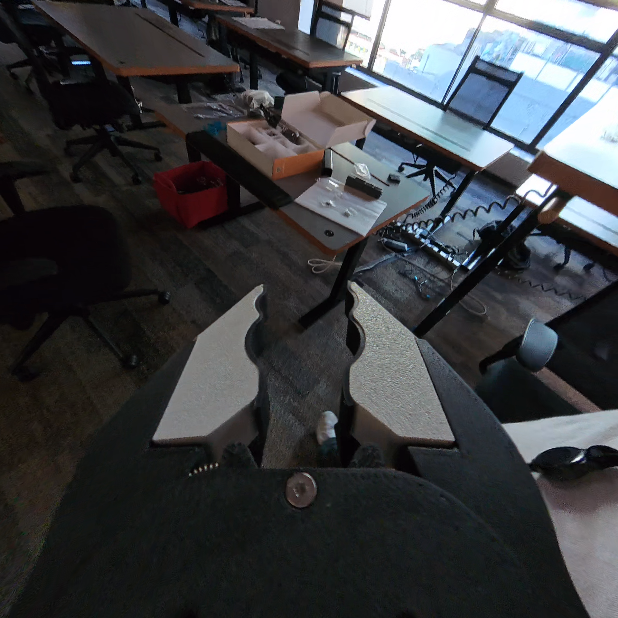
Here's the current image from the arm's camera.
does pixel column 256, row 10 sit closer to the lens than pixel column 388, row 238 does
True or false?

false

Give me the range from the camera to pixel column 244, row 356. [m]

0.09 m

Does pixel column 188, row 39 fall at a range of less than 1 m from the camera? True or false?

false

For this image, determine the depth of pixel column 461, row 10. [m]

2.89 m

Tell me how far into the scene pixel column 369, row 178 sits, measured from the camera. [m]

1.24 m

